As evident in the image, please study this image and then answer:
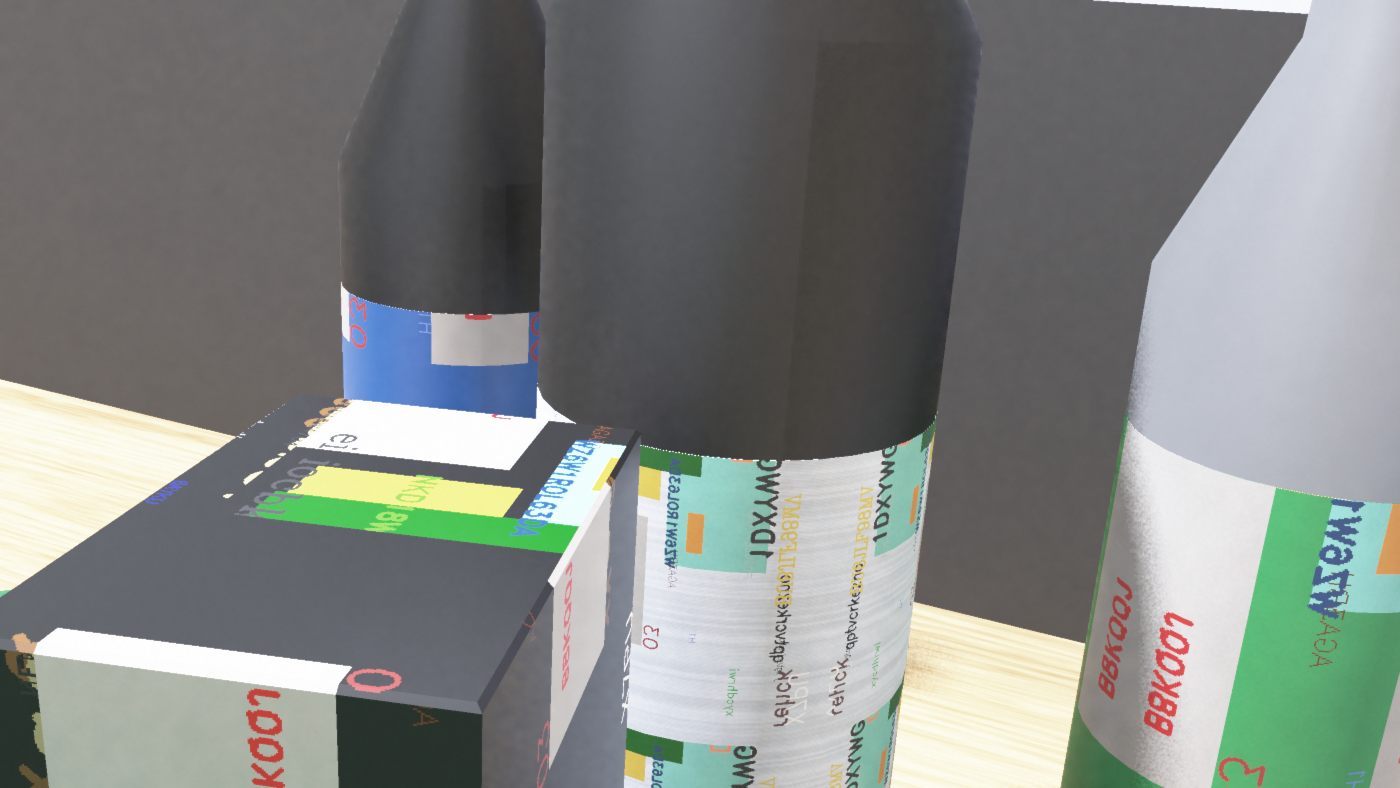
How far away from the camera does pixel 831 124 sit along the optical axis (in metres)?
0.223

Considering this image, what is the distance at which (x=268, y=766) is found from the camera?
5.25 inches

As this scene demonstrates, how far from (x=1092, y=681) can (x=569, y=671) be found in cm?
18.1

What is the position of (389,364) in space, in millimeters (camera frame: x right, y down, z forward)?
(-87, -8, 356)

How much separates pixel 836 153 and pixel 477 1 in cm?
15.6

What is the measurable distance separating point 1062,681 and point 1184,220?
0.245 m

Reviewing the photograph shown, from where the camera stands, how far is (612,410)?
247mm

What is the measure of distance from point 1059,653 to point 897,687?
234 millimetres

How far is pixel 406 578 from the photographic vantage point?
15.3cm

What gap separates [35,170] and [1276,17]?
23.48 inches

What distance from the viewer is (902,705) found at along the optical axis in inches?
17.82

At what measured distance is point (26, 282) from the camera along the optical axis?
696 millimetres

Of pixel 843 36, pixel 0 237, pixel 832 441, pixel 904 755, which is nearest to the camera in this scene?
pixel 843 36

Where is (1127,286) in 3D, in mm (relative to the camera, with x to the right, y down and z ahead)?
(155, -39, 462)

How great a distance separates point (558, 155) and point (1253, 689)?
0.183 m

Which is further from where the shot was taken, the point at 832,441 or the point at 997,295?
the point at 997,295

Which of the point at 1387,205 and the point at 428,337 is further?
the point at 428,337

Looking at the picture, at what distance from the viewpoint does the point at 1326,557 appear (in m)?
0.258

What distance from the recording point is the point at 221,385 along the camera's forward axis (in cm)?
65.7

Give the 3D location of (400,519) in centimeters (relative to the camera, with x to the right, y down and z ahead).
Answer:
(-4.0, 1.7, 16.9)

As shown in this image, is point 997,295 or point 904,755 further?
point 997,295

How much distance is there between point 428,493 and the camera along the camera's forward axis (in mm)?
178

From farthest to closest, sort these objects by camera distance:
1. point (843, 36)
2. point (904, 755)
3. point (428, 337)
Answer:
point (904, 755), point (428, 337), point (843, 36)
